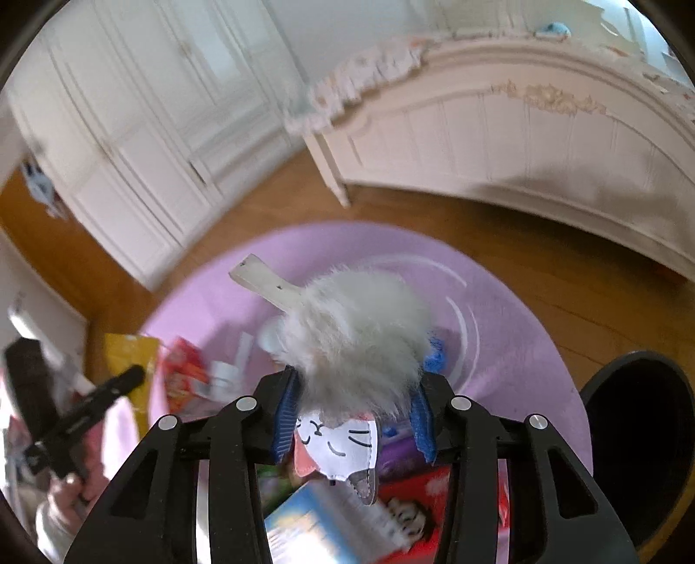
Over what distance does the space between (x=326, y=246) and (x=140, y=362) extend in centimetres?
24.0

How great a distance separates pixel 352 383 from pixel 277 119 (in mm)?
2435

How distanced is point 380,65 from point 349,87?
129 mm

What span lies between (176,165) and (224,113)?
55.4cm

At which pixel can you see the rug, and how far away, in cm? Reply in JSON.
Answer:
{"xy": [500, 313], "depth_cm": 18.5}

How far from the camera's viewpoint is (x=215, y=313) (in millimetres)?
308

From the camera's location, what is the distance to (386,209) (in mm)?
1200

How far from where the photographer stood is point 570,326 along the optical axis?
23.88 inches

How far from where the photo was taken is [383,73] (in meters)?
0.57

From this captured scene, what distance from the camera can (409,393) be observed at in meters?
0.10

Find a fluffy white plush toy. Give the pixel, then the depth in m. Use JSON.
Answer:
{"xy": [361, 339], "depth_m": 0.104}

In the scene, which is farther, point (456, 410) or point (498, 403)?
point (498, 403)

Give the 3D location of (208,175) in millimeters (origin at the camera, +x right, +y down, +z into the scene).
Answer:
(-1060, -859, 1689)

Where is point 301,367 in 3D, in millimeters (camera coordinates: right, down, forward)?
(-20, 32, 107)

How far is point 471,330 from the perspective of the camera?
0.19 m

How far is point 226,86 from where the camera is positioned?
4.794 feet

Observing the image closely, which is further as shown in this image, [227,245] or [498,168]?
[227,245]

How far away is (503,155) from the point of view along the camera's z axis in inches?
25.34

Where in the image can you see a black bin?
(639, 434)

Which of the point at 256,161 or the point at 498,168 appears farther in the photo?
the point at 256,161
